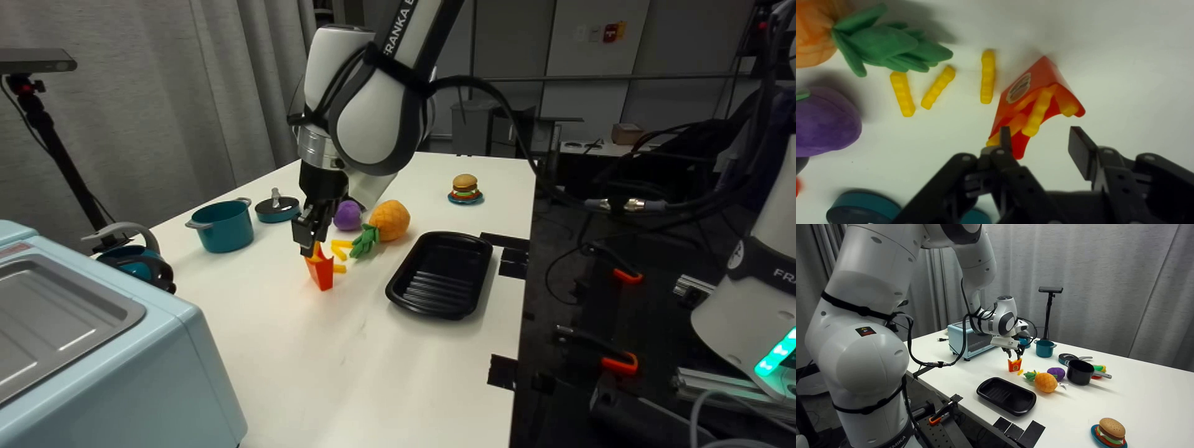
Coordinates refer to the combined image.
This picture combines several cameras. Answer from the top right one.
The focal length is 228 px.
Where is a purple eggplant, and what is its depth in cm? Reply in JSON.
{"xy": [825, 121], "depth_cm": 21.0}
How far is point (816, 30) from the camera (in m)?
0.151
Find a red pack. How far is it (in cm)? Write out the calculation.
Pixel: (1044, 73)
Endpoints: (988, 137), (1065, 83)
Apparent size = √((1065 - 988)² + (137 - 83)²) = 94 px
Physical size ≈ 7.3 cm
Depth = focal length · physical size / apparent size = 228 · 7.3 / 94 = 17.7 cm
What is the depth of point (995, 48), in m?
0.210
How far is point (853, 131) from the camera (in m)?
0.232
